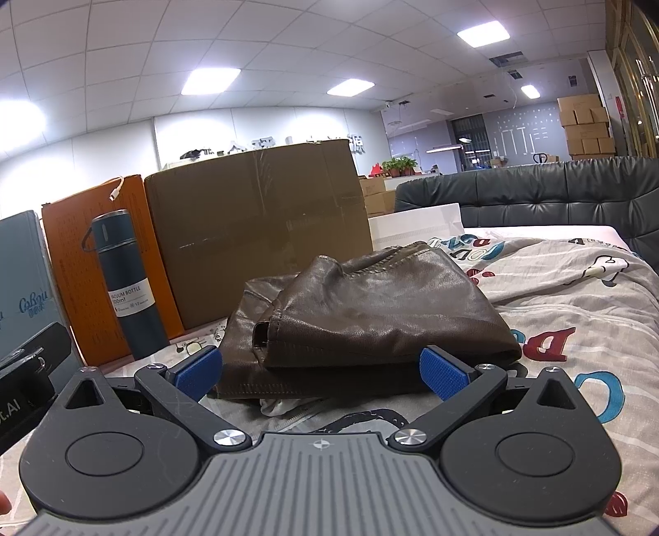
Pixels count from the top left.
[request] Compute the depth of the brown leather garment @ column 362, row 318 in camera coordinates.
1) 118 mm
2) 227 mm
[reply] 2
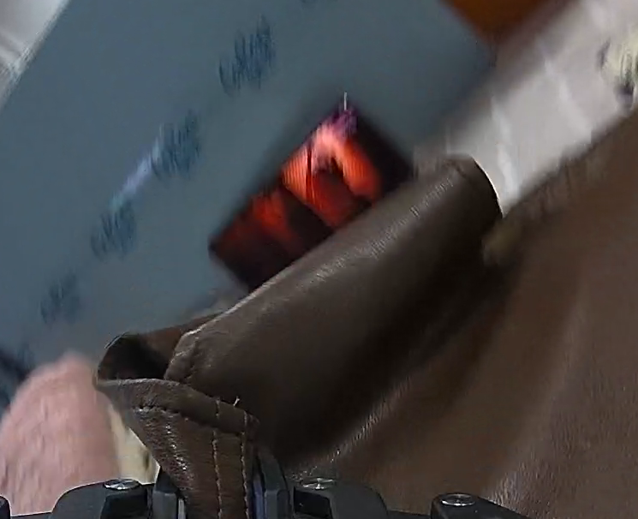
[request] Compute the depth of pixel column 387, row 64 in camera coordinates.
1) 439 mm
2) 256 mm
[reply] 1
